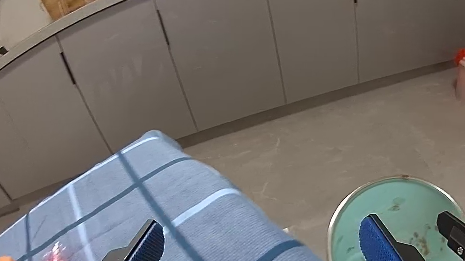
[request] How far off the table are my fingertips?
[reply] I'd estimate 0.114 meters.
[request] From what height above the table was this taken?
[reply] The camera is at 0.219 meters.
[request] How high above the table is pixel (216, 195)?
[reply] Its height is 0.000 meters.
